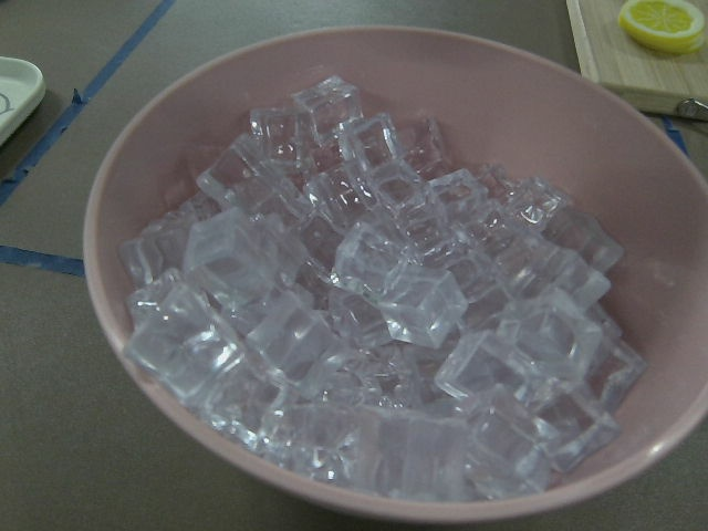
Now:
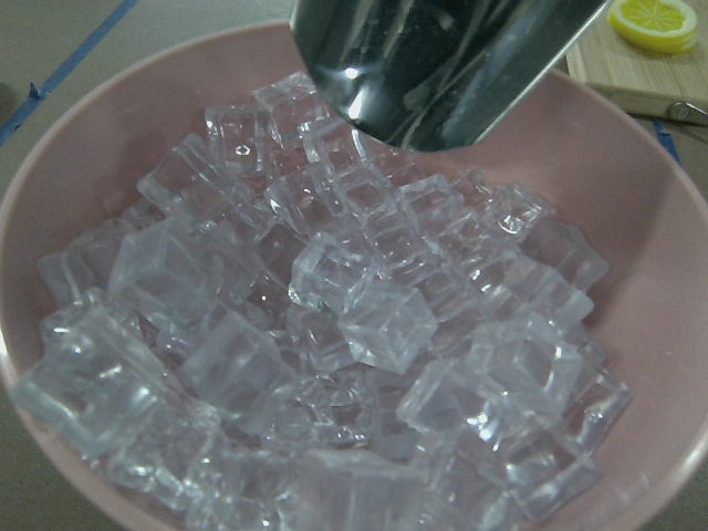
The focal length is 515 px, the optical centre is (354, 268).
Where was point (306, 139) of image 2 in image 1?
[342, 138]
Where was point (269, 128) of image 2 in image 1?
[309, 128]
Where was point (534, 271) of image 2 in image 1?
[556, 255]
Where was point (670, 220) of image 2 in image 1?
[680, 207]
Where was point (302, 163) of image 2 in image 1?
[338, 160]
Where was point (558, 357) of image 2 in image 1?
[579, 330]
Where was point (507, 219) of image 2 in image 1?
[528, 209]
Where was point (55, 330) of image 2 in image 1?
[142, 304]
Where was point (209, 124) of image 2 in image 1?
[254, 125]
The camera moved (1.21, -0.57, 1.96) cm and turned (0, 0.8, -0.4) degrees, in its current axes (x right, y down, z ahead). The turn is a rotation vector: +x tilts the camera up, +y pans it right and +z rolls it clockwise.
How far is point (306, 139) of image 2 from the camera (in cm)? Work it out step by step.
Same point in image 1: (342, 138)
Lens distortion: small
Without the rotation = (342, 138) rotated by (0, -0.8, 0.4) degrees = (336, 138)
Parallax in x = 336 − 306 = 30 px
Pixels from centre = 336 − 354 = -18 px
Depth = (focal length × move right − pixels from centre × move ahead) / parallax = (515 × 1.21 − (-18) × 1.96) / 30 = (623.15 − (-35.28)) / 30 = 658.43 / 30 = 21.9 cm
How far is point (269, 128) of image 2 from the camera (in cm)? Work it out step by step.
Same point in image 1: (309, 128)
Lens distortion: small
Without the rotation = (309, 128) rotated by (0, -0.8, 0.4) degrees = (303, 127)
Parallax in x = 303 − 269 = 34 px
Pixels from centre = 303 − 354 = -51 px
Depth = (focal length × move right − pixels from centre × move ahead) / parallax = (515 × 1.21 − (-51) × 1.96) / 34 = (623.15 − (-99.96)) / 34 = 723.11 / 34 = 21.3 cm
